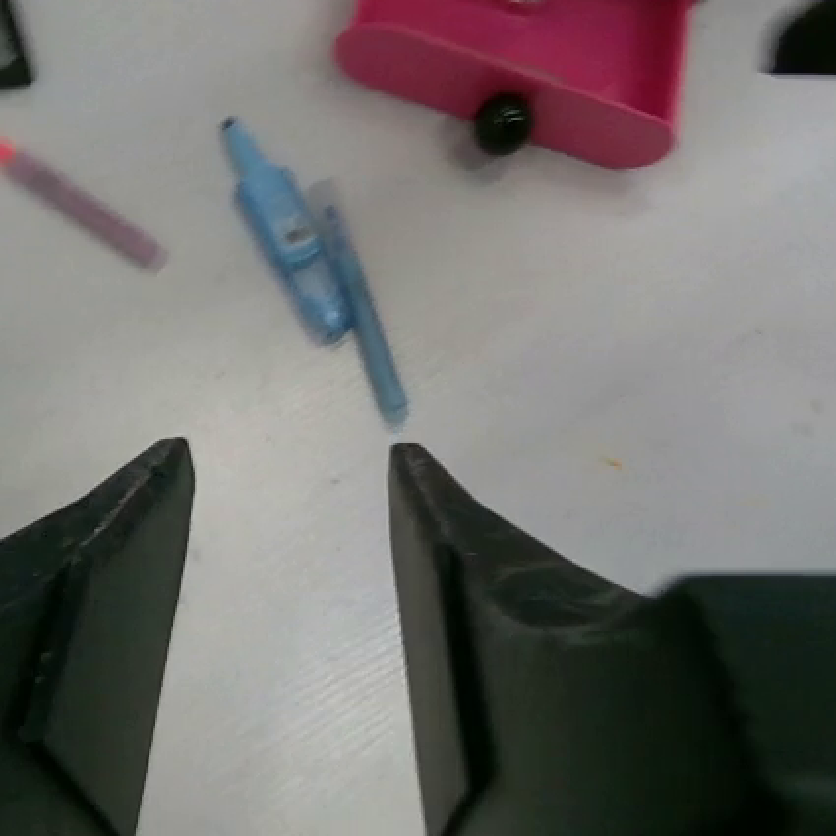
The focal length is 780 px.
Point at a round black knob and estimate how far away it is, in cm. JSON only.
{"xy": [500, 124], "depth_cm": 37.0}
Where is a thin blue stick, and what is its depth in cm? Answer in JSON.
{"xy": [362, 321], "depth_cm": 35.3}
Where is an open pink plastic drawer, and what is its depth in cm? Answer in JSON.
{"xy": [577, 40], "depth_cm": 42.4}
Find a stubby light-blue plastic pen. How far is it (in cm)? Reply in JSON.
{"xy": [288, 246], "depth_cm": 34.9}
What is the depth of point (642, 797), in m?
0.036
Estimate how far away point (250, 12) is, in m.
0.394
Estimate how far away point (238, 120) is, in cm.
37.5
